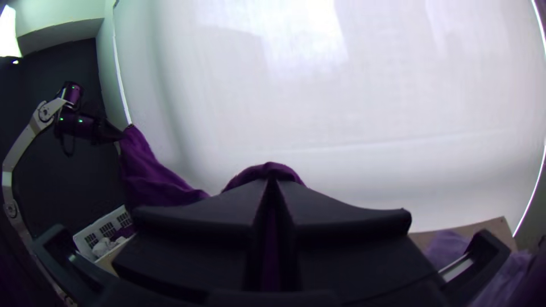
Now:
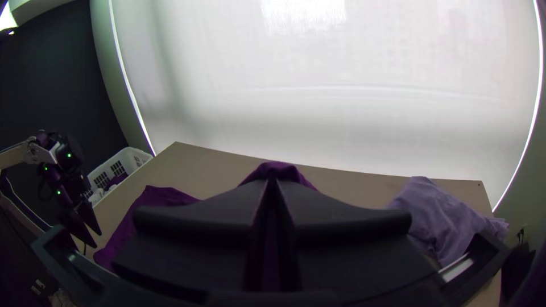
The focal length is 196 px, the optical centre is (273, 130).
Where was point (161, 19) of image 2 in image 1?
[165, 73]
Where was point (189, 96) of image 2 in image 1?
[198, 158]
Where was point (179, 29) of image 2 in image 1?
[184, 86]
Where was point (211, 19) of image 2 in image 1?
[217, 77]
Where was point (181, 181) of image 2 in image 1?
hidden
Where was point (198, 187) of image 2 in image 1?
hidden
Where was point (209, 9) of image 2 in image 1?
[215, 66]
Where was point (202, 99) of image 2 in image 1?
[211, 161]
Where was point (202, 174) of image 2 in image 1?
hidden
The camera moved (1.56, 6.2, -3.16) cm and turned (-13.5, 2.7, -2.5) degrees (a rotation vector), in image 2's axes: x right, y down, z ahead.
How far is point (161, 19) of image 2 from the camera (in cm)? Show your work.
In image 1: (165, 73)
Lens distortion: too large to triangulate
Estimated depth: about 59.2 cm
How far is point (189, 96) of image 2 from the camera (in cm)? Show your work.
In image 1: (198, 158)
Lens distortion: too large to triangulate
Estimated depth: about 71.3 cm
